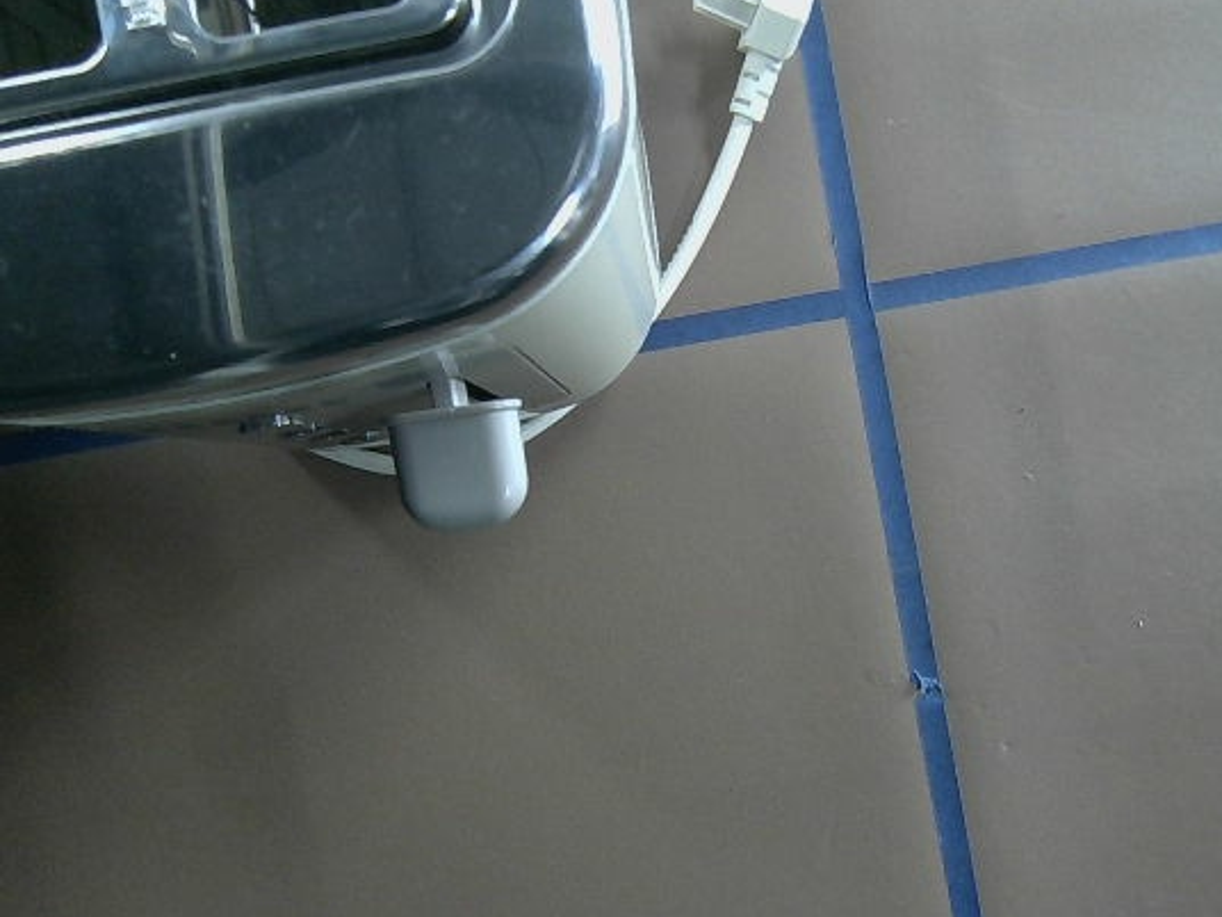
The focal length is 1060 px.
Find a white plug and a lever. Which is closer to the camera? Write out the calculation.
White plug: at (762, 1), depth ≈ 32.6 cm
Lever: at (463, 457), depth ≈ 22.2 cm
Depths: 22.2 < 32.6
Closer to the camera: lever
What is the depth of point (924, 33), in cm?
36.0
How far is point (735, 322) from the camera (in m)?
0.359
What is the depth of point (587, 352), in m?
0.262
